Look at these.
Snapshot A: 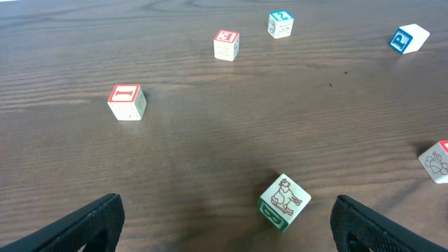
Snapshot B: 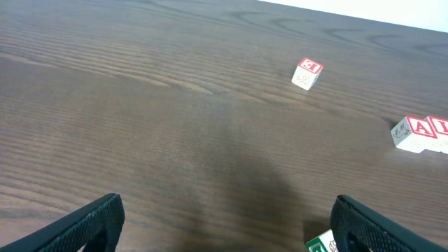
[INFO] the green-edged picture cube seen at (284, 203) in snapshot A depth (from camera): 178 mm
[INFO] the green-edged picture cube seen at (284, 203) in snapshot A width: 38 mm
